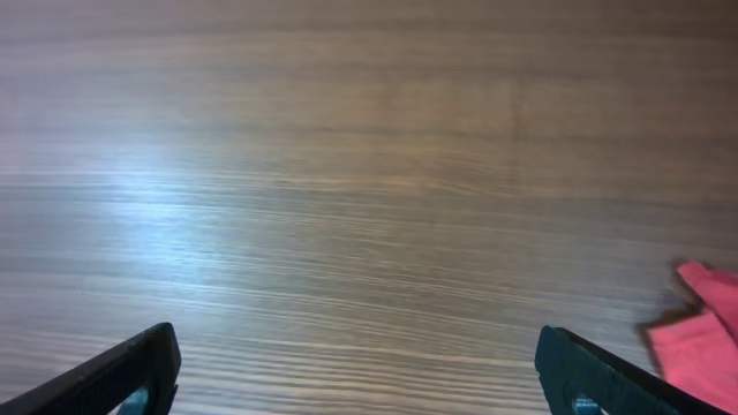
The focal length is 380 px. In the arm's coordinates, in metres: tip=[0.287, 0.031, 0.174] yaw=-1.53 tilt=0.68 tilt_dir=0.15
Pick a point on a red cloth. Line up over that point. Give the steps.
Red cloth: pixel (695, 347)
Going straight down, the gripper lands at: (387, 316)
Gap right in the picture ~ 0.205 m
Gap up in the picture ~ -0.017 m
Picture right, in the arm's axes = (cos(yaw), sin(yaw)) = (cos(-1.53), sin(-1.53)) = (0.041, -0.999)
Picture up, in the arm's axes = (-sin(yaw), cos(yaw)) = (0.999, 0.041)
Move = gap right * picture right + gap up * picture up = 0.205 * (0.041, -0.999) + (-0.017) * (0.999, 0.041) = (-0.009, -0.205) m
New position = tip + move = (0.287, 0.031) + (-0.009, -0.205) = (0.278, -0.174) m
Length of the move = sqrt((-0.009)**2 + (-0.205)**2) = 0.205 m
Lined up before the move (within 0.02 m)? 0.205 >= 0.02, so no
